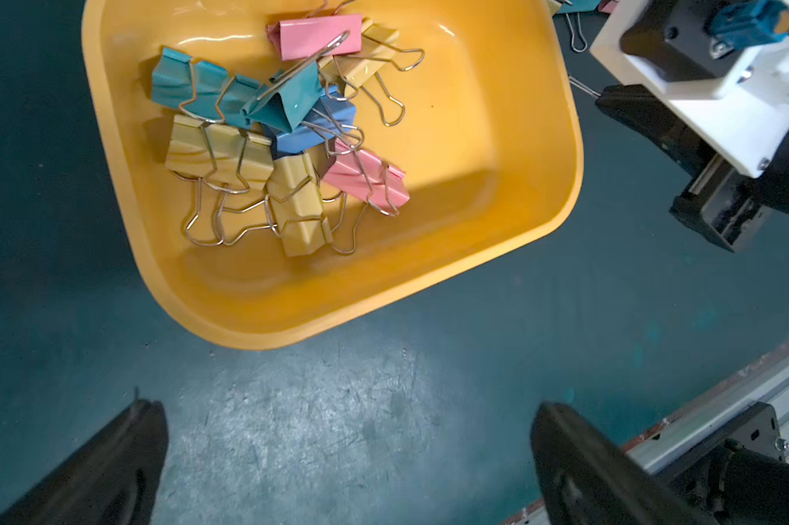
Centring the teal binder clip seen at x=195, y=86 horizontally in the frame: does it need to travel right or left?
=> Right
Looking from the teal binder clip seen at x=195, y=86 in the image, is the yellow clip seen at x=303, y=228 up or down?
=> Down
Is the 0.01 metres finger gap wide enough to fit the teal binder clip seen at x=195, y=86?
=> No
